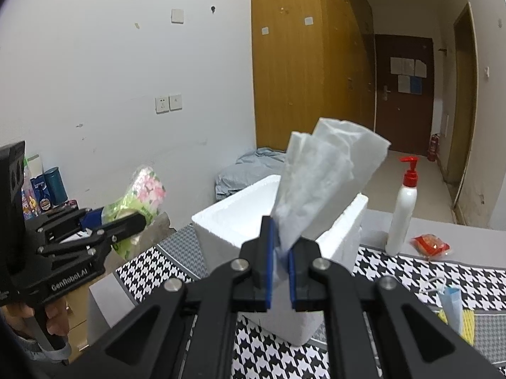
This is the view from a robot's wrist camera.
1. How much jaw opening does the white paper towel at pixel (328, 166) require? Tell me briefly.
I'd say 1.5 inches.
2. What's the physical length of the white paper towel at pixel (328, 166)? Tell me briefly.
About 2.5 inches, I think.
